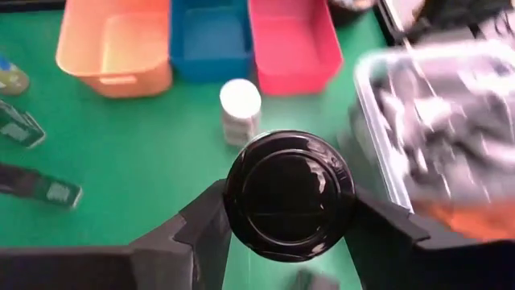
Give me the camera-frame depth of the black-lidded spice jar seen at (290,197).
3.5 in, roughly.
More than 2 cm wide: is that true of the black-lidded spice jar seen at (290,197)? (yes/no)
yes
